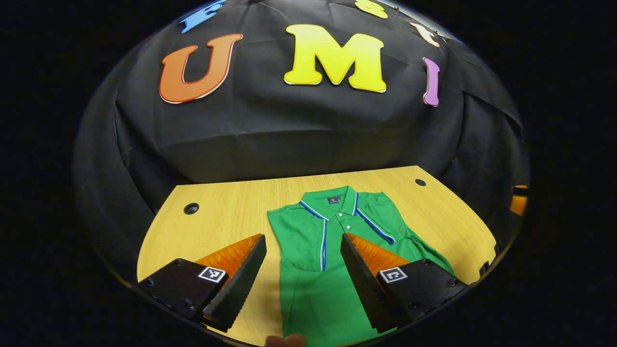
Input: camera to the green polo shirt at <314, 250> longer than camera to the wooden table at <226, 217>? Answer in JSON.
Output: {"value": false}
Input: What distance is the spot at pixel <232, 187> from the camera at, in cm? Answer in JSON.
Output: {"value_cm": 45.7}
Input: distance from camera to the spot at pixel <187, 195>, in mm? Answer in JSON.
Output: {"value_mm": 398}
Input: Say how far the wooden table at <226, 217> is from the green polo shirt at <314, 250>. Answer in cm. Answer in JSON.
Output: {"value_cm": 23.4}
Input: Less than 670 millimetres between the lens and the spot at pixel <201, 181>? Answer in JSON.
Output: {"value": true}
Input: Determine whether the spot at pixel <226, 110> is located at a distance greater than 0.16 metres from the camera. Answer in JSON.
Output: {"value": true}
